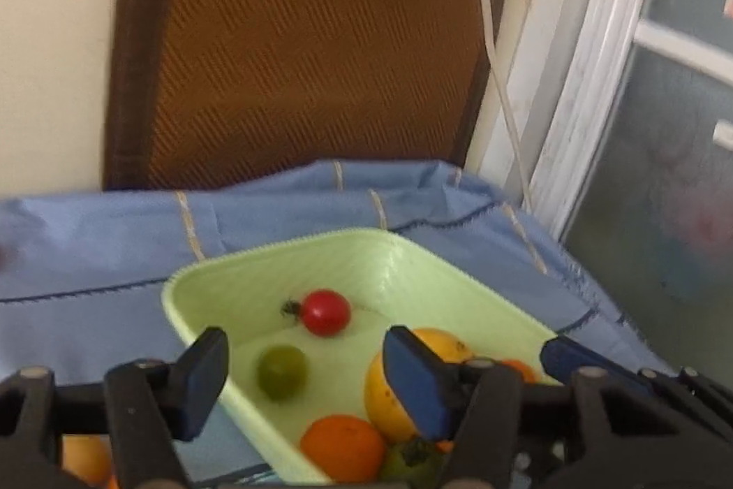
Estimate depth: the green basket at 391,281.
34.1 centimeters
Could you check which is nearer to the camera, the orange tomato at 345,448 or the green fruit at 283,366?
the orange tomato
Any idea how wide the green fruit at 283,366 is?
2.7 centimeters
